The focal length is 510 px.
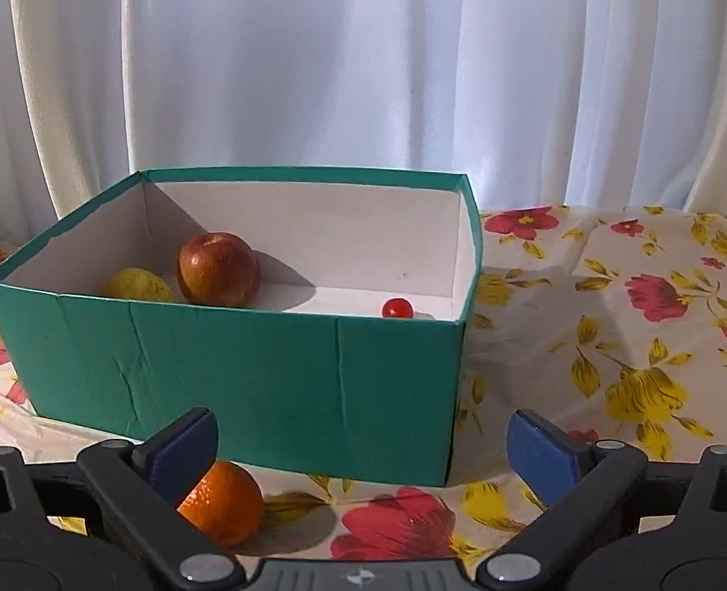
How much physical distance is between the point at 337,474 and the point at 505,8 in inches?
17.80

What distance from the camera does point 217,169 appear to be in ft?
1.371

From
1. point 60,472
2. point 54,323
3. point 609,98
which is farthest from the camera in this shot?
point 609,98

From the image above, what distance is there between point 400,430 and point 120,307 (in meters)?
0.150

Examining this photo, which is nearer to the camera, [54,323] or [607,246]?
[54,323]

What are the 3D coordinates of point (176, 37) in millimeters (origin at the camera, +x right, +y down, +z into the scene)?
(-187, -258, 452)

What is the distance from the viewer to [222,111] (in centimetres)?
50.8

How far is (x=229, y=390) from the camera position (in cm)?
25.1

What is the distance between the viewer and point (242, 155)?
0.539m

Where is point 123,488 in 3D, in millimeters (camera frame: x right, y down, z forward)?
(-38, 31, 72)

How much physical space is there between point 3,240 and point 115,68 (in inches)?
11.16

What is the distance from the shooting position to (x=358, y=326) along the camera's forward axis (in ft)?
0.722

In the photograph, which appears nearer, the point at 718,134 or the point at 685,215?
the point at 718,134

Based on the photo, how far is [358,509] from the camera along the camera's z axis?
25.9cm

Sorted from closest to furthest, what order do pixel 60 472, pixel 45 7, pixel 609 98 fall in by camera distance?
pixel 60 472 < pixel 45 7 < pixel 609 98

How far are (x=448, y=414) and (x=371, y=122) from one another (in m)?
0.378

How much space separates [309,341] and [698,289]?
0.421 m

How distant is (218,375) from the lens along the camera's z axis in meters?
0.248

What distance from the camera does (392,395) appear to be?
0.237 metres

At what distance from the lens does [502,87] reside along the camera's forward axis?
19.62 inches

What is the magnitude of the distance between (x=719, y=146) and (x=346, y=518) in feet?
1.947

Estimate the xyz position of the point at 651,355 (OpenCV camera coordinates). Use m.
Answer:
(0.226, 0.047, 0.362)
